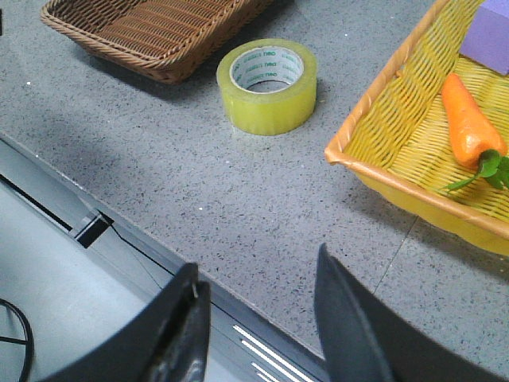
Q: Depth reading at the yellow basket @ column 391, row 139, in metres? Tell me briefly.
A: 0.372m or so.
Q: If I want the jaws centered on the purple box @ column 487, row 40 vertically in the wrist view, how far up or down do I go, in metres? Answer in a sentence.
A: Moving 0.064m up aligns it.
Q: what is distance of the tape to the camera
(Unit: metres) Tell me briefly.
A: Somewhere near 0.411m.
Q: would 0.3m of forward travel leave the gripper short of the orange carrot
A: No
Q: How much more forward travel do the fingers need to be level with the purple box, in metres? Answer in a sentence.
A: The purple box is 0.358m ahead.
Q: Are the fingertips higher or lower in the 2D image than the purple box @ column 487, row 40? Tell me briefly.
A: The fingertips are lower in the 2D image.
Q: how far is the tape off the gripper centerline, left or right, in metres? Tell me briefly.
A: Roughly 0.013m right for the tape.
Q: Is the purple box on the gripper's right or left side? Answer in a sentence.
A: Pretty sure it's right.
